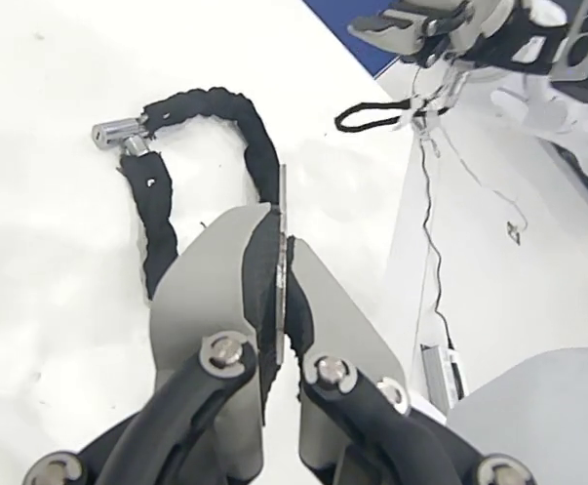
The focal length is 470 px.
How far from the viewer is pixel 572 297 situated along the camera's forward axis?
291.0 cm

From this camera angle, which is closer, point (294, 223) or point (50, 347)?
point (50, 347)

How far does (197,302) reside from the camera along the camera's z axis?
0.333ft

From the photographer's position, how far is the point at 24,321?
274mm

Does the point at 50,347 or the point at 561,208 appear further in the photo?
the point at 561,208

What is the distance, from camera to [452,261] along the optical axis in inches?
82.40

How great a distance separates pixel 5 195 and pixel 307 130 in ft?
1.21

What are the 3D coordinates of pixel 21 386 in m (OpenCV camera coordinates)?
(-0.155, 0.082, 0.258)

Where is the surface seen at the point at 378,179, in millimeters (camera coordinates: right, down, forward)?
(117, -88, 650)

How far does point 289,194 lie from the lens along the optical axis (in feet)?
1.65

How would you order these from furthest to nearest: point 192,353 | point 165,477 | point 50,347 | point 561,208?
point 561,208 > point 50,347 > point 192,353 > point 165,477

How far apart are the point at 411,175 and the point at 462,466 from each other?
2.24 metres

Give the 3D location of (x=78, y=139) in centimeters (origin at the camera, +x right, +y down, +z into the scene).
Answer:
(-16.9, -8.1, 36.0)

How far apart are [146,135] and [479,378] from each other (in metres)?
1.75

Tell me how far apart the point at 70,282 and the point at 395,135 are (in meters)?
0.58

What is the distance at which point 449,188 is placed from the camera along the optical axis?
2433 millimetres

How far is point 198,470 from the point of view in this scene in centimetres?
8.1

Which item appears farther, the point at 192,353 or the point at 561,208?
the point at 561,208

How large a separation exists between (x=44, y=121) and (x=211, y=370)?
0.33 metres

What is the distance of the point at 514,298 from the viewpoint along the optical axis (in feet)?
7.67

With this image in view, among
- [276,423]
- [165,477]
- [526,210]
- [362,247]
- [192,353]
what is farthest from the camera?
[526,210]

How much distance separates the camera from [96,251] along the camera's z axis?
1.071 feet

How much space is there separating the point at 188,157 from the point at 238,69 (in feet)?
0.57
